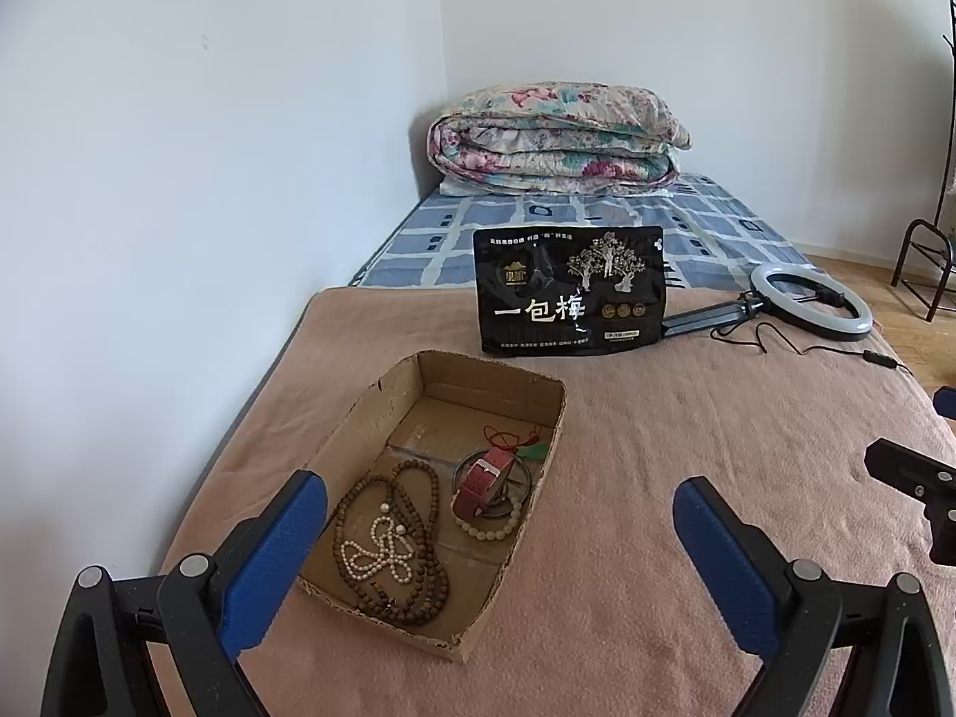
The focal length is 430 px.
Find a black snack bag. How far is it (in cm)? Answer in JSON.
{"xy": [571, 290], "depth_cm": 50.8}
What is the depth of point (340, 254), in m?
0.74
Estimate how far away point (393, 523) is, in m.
0.34
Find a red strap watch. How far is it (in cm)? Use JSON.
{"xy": [484, 484], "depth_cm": 30.8}
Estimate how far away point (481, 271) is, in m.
0.49
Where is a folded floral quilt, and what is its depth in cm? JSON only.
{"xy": [557, 135], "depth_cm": 106.3}
